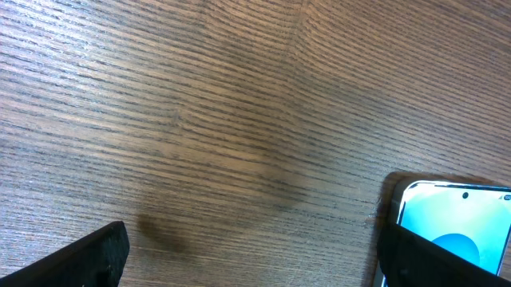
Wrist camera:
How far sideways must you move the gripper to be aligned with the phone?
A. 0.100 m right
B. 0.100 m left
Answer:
A
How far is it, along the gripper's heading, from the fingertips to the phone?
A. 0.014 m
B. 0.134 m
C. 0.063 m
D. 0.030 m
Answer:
D
